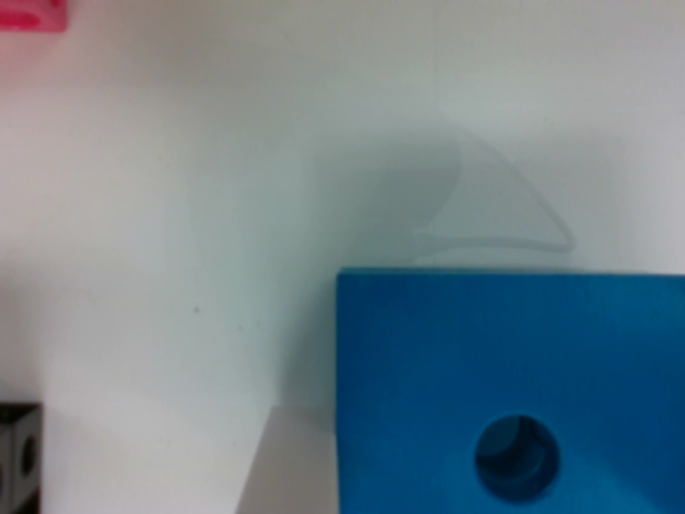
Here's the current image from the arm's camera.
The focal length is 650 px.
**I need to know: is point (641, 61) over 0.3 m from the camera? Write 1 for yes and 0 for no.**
0

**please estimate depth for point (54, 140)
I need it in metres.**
~0.151 m

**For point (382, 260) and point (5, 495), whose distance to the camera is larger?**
point (382, 260)

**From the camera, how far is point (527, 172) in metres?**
~0.163 m

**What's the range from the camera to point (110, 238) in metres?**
~0.154 m

